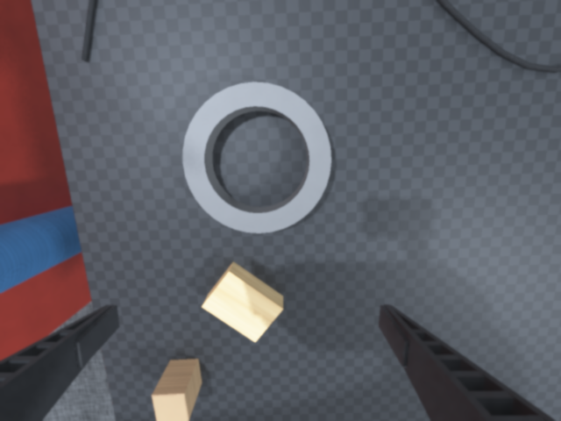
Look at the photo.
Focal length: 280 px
the spot at x=112, y=411/the block at pixel x=244, y=302 closer to camera: The block at pixel x=244, y=302.
est. distance the block at pixel x=244, y=302 to the spot at x=317, y=364: 10.2cm.
measured distance the spot at x=236, y=250 to the spot at x=238, y=226: 3.7cm.
